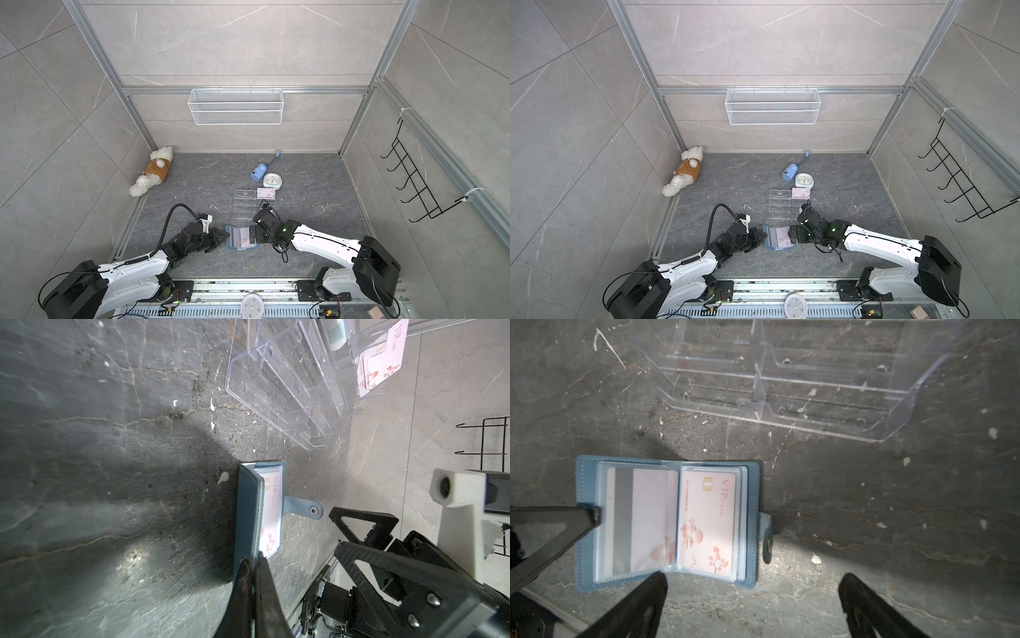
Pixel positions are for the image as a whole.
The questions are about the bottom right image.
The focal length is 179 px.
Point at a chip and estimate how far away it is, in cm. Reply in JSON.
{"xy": [707, 484], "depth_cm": 16.6}
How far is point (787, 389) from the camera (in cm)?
15.4
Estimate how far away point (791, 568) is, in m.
0.154
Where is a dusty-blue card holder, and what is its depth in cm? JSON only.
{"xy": [587, 473], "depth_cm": 15.1}
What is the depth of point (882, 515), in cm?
13.5
